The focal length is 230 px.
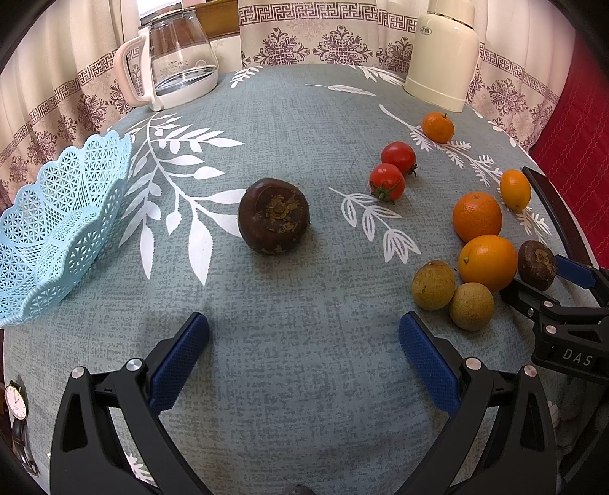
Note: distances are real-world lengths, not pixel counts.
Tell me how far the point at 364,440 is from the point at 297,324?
0.216 feet

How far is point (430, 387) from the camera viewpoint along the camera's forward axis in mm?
69

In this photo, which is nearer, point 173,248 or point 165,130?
point 173,248

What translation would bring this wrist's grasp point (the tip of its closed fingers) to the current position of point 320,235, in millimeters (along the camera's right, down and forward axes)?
(11, -43, 12)

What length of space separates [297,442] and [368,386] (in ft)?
0.134

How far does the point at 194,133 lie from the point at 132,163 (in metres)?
0.081

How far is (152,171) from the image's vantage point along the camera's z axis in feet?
0.619

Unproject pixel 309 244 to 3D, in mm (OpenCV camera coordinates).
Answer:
(4, -3, 138)

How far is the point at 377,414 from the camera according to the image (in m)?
0.081

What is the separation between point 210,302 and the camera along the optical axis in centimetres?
11.6

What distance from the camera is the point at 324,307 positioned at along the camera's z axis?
0.115m

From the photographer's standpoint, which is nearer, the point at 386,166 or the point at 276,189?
the point at 276,189

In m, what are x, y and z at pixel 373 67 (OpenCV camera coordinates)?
(0.160, -0.410, 0.393)

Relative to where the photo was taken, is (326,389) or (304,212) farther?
(304,212)

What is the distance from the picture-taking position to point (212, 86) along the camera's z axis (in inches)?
13.11

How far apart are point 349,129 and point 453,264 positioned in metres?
0.170

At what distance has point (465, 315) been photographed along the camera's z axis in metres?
0.095

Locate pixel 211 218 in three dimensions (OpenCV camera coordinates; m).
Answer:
(-0.063, -0.021, 0.151)

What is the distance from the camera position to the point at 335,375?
0.094m

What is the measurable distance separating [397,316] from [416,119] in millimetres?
267

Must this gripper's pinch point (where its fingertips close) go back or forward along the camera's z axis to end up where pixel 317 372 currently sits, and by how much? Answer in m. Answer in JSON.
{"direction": "back", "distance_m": 0.035}

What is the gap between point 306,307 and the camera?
0.378ft

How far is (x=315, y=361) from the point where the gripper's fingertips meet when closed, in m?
0.036

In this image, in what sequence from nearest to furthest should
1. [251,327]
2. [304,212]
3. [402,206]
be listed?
[251,327]
[304,212]
[402,206]

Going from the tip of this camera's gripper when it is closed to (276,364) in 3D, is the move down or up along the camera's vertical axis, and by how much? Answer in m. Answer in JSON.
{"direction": "down", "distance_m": 0.018}

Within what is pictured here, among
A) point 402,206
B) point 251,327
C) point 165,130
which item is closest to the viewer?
point 251,327

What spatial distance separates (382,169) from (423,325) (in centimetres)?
10.6
